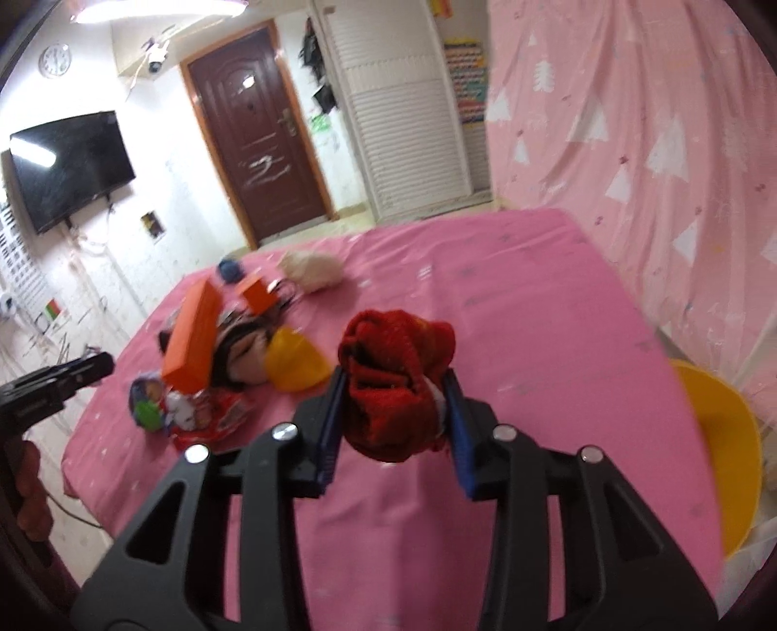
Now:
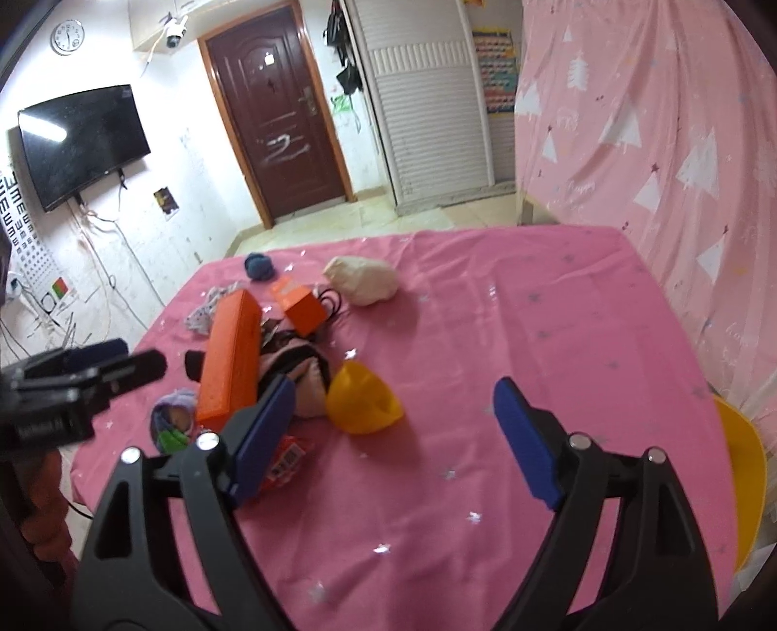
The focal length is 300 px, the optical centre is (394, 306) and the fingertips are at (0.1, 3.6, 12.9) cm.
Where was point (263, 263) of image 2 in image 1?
[233, 267]
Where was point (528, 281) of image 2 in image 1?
[463, 259]
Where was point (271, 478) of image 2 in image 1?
[219, 430]
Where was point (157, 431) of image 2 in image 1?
[134, 403]
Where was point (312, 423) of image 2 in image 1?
[260, 387]
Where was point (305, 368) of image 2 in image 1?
[252, 339]
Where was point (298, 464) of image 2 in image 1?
[244, 417]
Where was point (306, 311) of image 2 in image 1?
[257, 295]
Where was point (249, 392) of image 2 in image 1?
[205, 358]
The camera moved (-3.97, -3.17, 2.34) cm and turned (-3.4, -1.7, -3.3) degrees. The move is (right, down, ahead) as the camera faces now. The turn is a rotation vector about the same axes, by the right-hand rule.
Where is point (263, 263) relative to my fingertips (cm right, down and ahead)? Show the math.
In image 1: (233, 267)
Lens distortion: too large to triangulate
Estimated depth ≈ 31.1 cm
Right of the camera ≈ -14.7 cm
Down from the camera ≈ -4.8 cm
From the fingertips = (right, down, depth) − fingertips = (-14.7, -4.8, 31.1) − (0.1, 3.6, 12.9) = (-14.8, -8.4, 18.2) cm
Is that point where the fingertips would close? no
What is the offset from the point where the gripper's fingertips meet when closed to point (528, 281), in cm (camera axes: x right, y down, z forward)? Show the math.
In image 1: (463, 259)
Lens distortion: too large to triangulate
Estimated depth ≈ 22.8 cm
Right of the camera ≈ 11.0 cm
Down from the camera ≈ -2.0 cm
From the fingertips = (right, down, depth) − fingertips = (11.0, -2.0, 22.8) − (0.1, 3.6, 12.9) = (10.9, -5.6, 9.9) cm
Is that point where the fingertips would close? no
